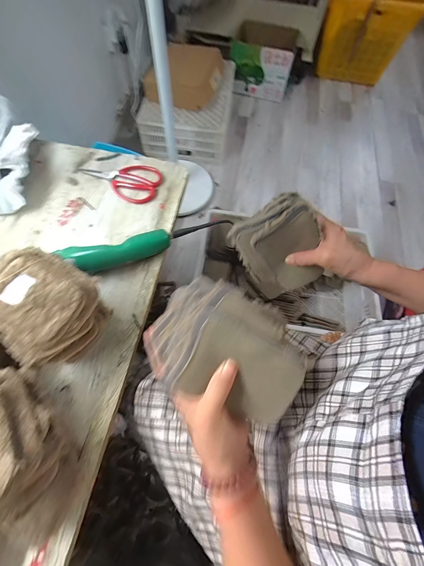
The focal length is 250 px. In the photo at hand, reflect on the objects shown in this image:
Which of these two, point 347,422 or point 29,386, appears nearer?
point 347,422

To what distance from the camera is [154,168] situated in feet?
1.81

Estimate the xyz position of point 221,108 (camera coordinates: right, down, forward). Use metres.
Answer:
(0.045, -0.835, 1.194)

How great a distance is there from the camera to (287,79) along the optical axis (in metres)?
1.40

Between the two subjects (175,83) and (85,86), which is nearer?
(175,83)

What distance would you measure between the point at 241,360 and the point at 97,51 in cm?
170.9

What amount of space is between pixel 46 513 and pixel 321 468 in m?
0.31

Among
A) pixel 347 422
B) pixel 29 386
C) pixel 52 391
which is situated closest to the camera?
pixel 347 422

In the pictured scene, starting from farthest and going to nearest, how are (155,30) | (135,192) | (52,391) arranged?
(155,30) > (135,192) > (52,391)

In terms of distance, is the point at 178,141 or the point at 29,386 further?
the point at 178,141

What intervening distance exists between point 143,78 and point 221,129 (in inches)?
19.20

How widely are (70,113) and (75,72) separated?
253mm

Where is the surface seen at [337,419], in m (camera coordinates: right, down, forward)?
(0.110, 0.120, 0.220)

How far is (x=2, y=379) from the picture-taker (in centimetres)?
29.8

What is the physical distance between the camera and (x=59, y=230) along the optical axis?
49.0 cm

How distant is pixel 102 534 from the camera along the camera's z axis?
627mm

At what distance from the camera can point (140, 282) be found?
1.479 feet

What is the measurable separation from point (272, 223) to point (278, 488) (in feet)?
1.15

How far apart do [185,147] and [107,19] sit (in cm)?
62.0

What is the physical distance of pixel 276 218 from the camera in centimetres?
34.8

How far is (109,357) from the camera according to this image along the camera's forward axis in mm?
395

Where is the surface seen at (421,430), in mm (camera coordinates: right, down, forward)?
(139, 97, 165)

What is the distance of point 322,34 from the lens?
1.28m
